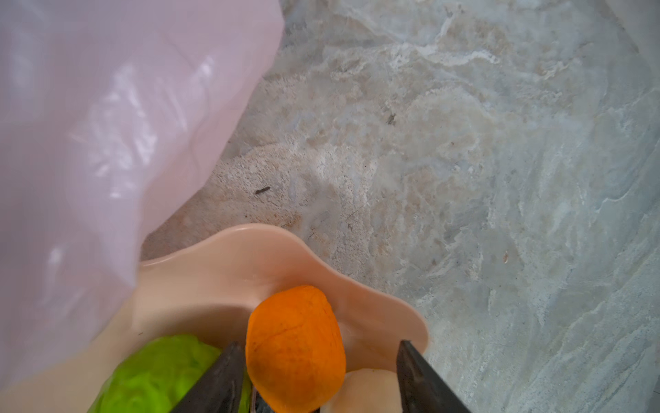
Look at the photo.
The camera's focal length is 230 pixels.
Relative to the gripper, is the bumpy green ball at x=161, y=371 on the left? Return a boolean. true
